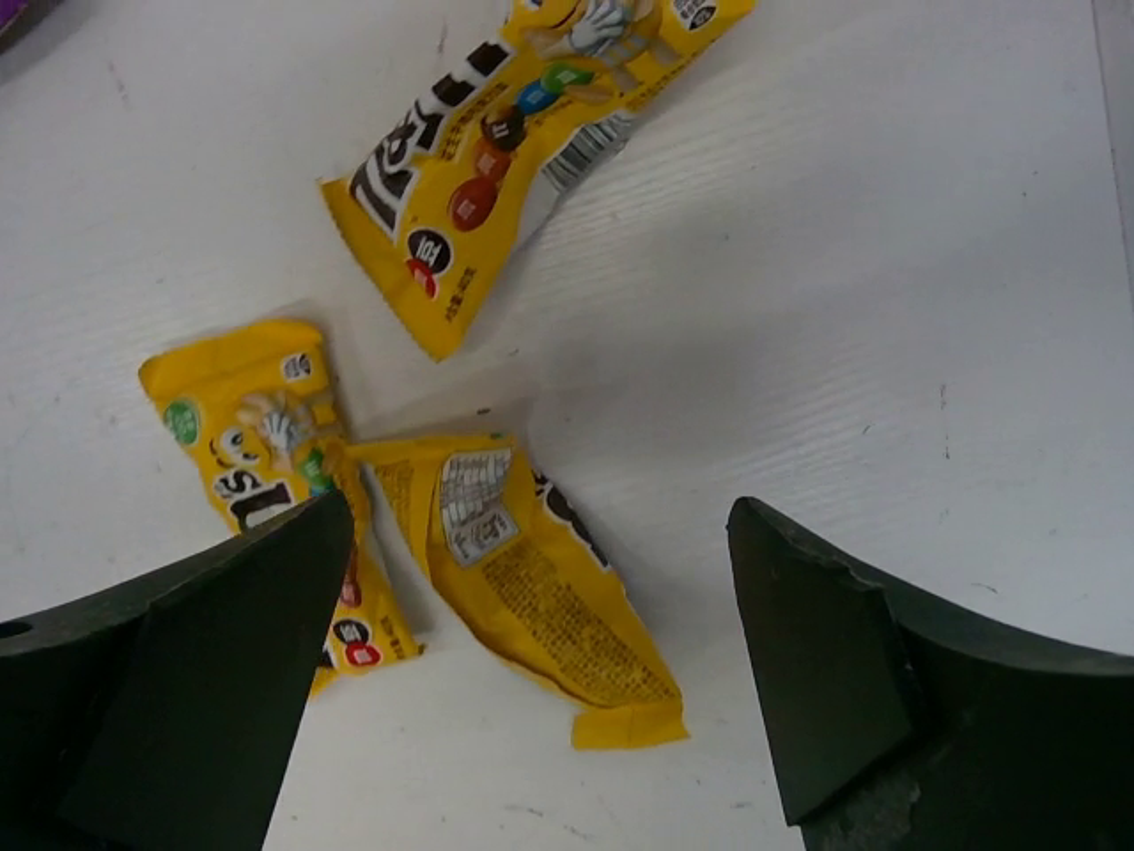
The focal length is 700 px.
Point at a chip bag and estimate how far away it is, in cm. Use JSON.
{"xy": [498, 539], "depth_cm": 21.7}
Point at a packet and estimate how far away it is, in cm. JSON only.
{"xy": [509, 132], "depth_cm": 17.6}
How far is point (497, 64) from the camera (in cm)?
15.7
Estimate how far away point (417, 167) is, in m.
0.17
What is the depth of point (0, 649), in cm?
6.8
